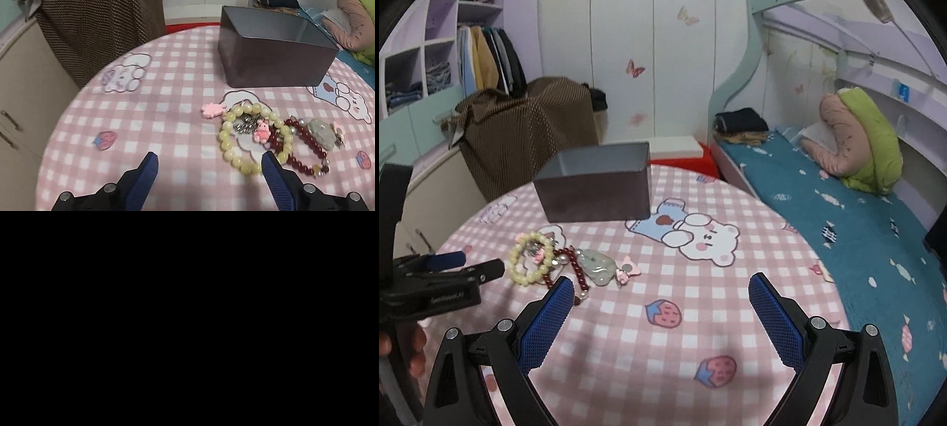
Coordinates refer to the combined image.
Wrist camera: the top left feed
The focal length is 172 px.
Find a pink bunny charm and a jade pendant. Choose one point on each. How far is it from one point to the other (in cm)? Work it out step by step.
Pink bunny charm: at (261, 131), depth ≈ 16.2 cm
Jade pendant: at (322, 134), depth ≈ 15.8 cm
Offset across the image ≈ 7.1 cm
Depth offset = 16.2 − 15.8 = 0.4 cm
Distance = √(offset across the image² + depth offset²) = √(7.1² + 0.4²) = 7.1 cm
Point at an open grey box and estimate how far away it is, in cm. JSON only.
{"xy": [269, 62], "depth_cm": 17.6}
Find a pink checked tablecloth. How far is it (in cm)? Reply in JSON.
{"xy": [169, 134], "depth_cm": 15.9}
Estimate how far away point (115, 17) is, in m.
0.492
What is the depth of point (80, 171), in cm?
12.3
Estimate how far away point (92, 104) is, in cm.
17.3
